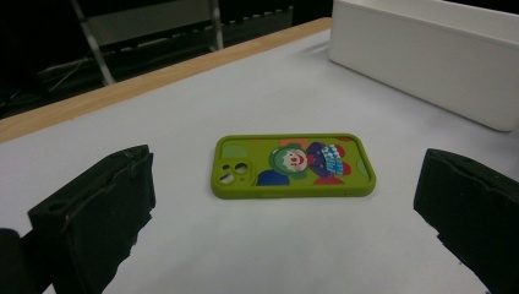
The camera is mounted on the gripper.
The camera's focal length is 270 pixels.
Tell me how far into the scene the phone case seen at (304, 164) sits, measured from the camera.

252 mm

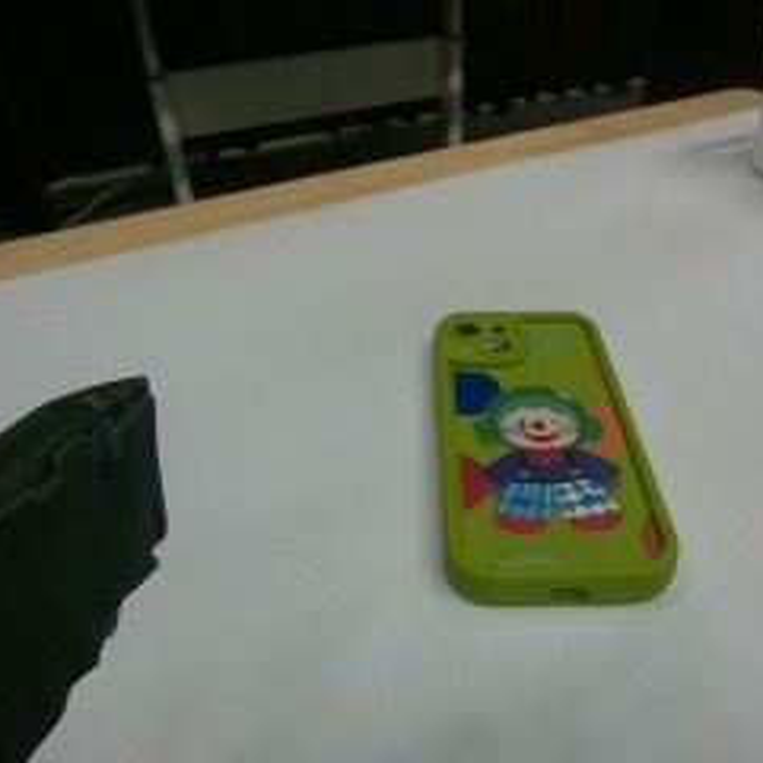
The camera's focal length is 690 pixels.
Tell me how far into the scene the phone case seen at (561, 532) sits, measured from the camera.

225 mm

